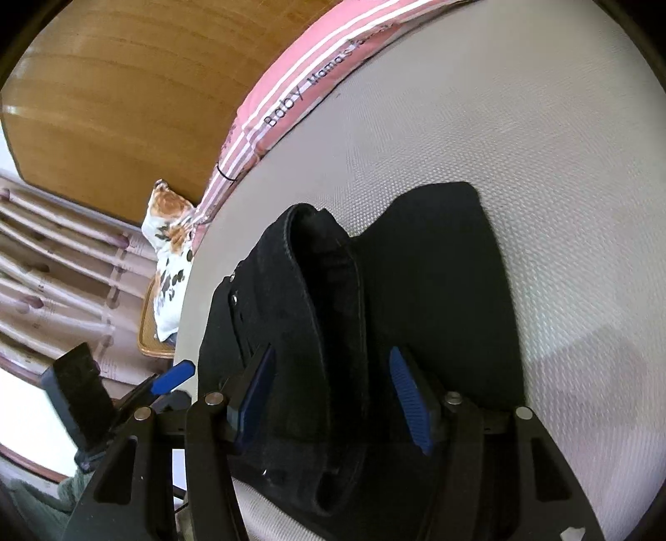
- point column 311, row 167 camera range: 29.0 cm
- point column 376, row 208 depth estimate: 18.3 cm
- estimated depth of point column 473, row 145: 13.0 cm
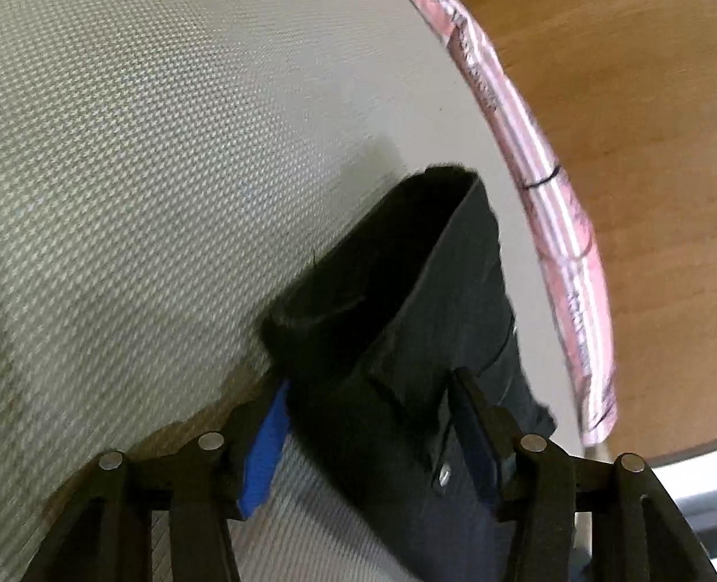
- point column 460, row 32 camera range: 39.1 cm
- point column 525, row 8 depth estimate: 44.9 cm
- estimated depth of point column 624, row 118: 47.6 cm
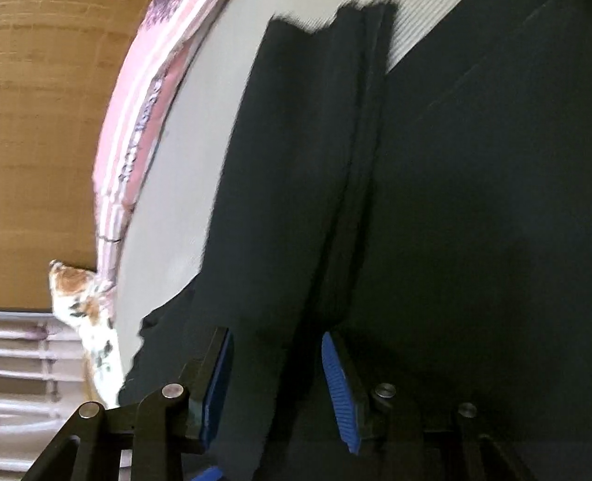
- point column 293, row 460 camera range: 12.0 cm
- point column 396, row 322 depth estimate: 9.7 cm
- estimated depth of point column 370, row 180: 11.2 cm
